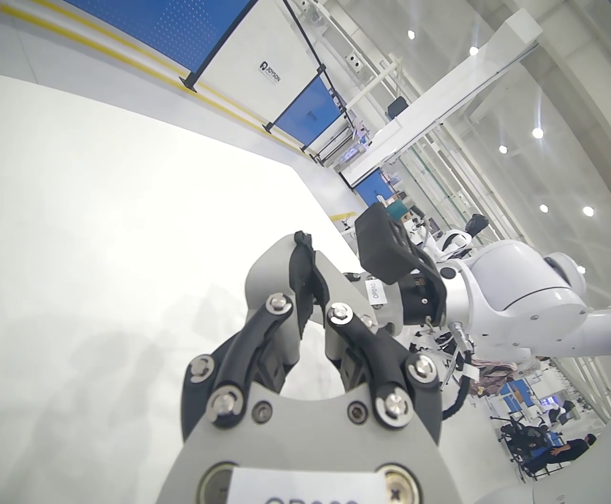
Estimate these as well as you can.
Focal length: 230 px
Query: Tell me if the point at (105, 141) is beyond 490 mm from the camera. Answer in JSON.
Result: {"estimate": false}
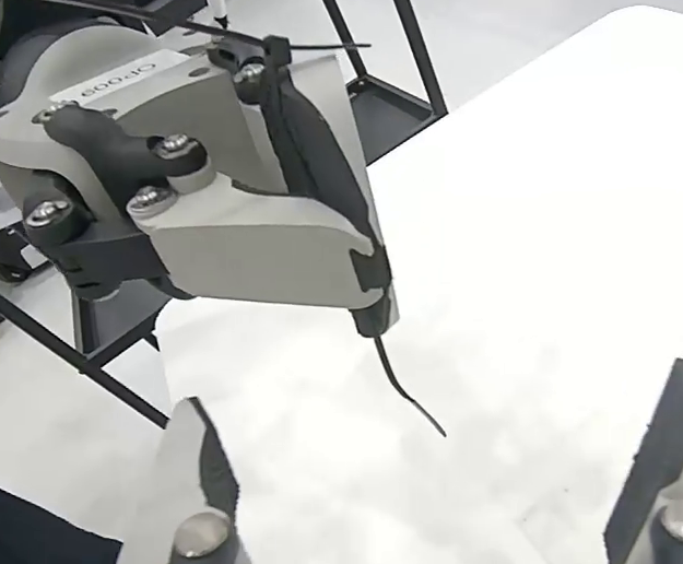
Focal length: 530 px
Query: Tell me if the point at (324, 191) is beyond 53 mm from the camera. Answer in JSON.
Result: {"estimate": true}
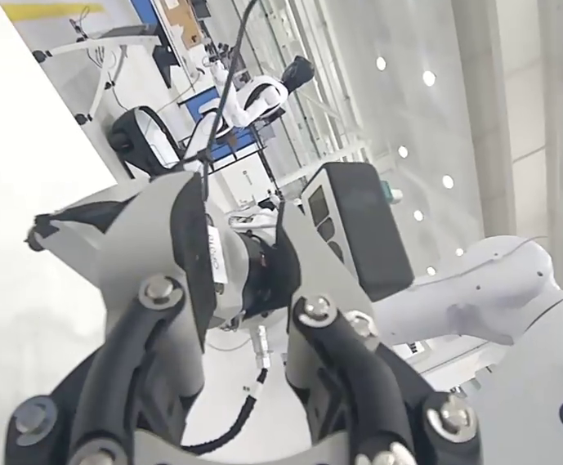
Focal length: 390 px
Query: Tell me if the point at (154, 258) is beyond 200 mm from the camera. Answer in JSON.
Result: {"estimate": false}
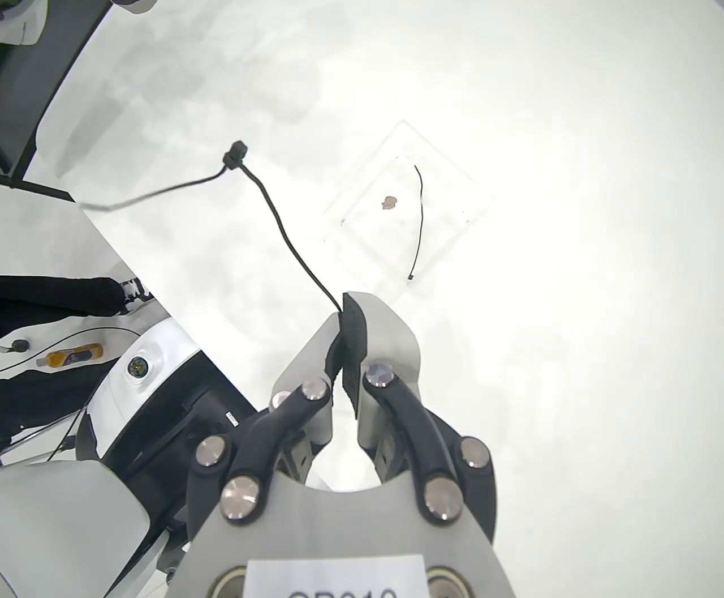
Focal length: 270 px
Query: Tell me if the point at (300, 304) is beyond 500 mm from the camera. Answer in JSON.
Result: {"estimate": false}
